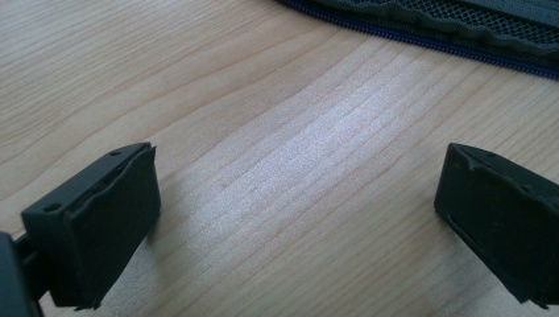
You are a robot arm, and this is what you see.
From where the picture was taken, point <361, 252> is about 9.3 centimeters away.
A straight line from point <297, 112> to point <500, 300> would be 9.1 centimeters long.
The picture puts point <205, 267> at a depth of 9.1 centimeters.
Along the optical axis, point <297, 112> is offset behind point <431, 289> by 2.3 centimeters.
Given point <425, 214> and point <288, 46>, the farther one from the lens is point <288, 46>.
From the viewpoint of this photo, point <500, 300> is 8.8 centimeters away.
